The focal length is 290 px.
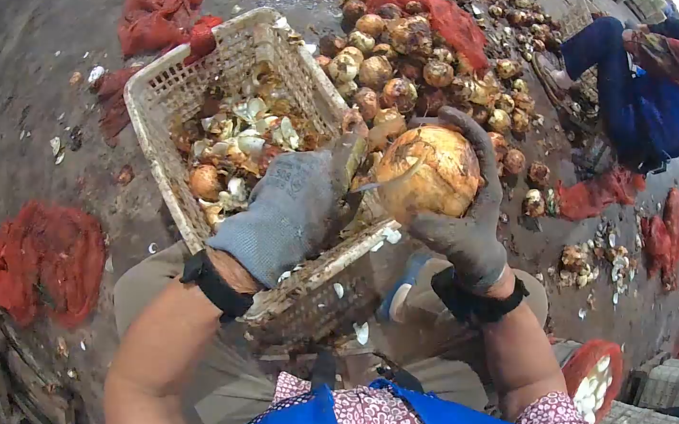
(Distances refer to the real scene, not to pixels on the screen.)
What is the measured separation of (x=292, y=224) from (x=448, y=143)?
0.440 feet

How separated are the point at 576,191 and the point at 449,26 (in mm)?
778

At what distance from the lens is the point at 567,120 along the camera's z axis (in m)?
0.901

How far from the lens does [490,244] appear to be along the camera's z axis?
0.231 m

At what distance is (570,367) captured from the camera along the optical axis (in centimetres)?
45.3

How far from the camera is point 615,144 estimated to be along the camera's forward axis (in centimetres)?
89.5

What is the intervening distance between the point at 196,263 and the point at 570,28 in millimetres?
1609

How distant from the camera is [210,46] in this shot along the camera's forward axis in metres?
0.495

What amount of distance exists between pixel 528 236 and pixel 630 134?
36.58 inches

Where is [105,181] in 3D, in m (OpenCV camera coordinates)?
(-0.680, -0.080, 0.642)

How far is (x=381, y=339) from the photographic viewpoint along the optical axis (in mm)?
721

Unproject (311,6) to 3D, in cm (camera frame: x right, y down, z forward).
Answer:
(-11.1, -68.7, 80.7)

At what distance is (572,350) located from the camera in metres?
0.516

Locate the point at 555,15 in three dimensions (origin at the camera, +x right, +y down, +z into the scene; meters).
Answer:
(1.092, -1.023, 0.939)

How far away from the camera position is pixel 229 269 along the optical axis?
0.220 m

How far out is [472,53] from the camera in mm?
735

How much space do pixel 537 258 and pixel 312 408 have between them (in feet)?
2.971
